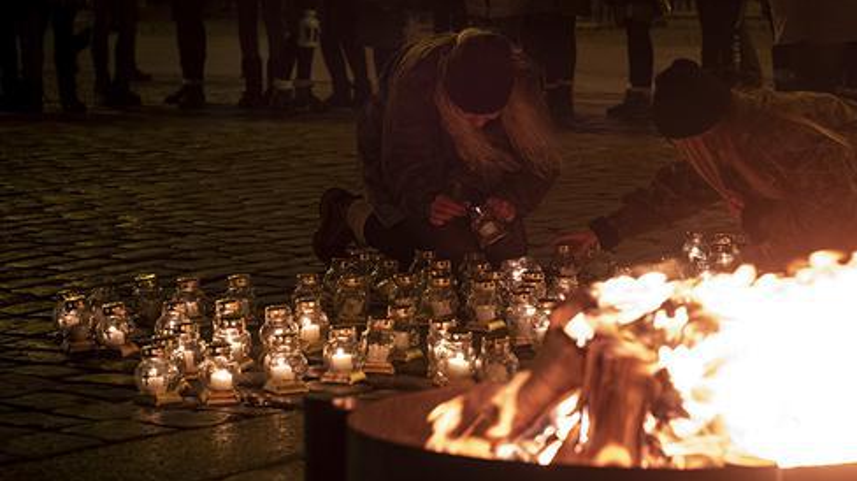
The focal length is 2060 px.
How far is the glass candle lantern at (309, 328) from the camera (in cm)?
734.0
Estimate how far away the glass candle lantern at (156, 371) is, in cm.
643.8
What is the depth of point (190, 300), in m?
7.516
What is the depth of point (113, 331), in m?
7.184
